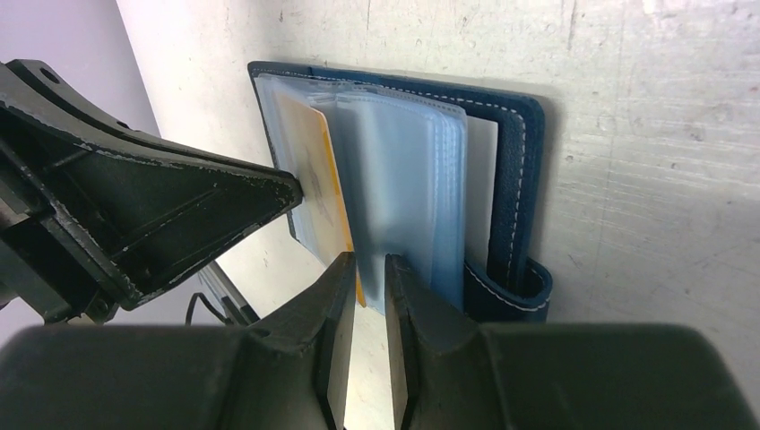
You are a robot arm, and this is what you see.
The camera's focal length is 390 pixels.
would moving the gripper left put more distance between it and the card holder at (x=507, y=287)? Reply YES or NO.
YES
Is the tan-gold credit card at (x=305, y=121) left or right of the fingertips from this viewpoint?
left
Along the camera's axes, how far is it from the wallet at (x=412, y=159) to the card holder at (x=507, y=287) in each of left/right, up/down and forward/back? Roughly is fine.
right: 3 cm, down: 4 cm, back: 0 cm
Where is the tan-gold credit card at (x=305, y=121) vertically in the frame compared to the card holder at (x=507, y=287), up or down?
up
